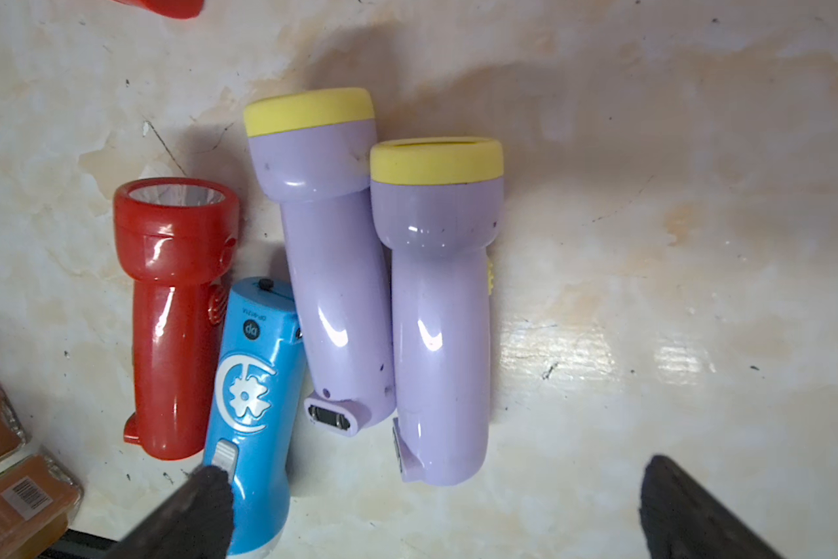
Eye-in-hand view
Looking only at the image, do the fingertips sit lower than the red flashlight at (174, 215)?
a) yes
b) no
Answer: a
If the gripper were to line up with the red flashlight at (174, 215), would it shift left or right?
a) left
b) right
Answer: a
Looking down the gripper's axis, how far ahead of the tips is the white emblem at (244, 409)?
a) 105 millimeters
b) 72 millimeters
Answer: b
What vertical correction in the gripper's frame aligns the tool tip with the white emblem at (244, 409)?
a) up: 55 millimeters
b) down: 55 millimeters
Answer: b
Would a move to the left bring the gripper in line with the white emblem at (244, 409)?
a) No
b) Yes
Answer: b
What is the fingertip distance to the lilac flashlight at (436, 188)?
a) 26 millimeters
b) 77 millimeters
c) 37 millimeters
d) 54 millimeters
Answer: b
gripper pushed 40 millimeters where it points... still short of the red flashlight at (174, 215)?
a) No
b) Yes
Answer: b
